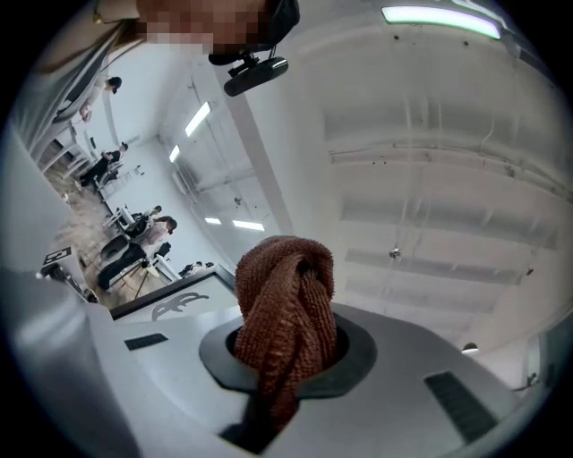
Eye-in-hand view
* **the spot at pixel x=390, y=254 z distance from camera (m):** 1.8
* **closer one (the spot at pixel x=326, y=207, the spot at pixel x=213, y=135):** spot at pixel x=326, y=207
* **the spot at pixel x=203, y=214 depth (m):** 6.4
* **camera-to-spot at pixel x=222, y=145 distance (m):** 3.1
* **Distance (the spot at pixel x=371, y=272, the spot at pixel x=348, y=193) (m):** 2.4
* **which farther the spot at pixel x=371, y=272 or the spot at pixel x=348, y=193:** spot at pixel x=371, y=272
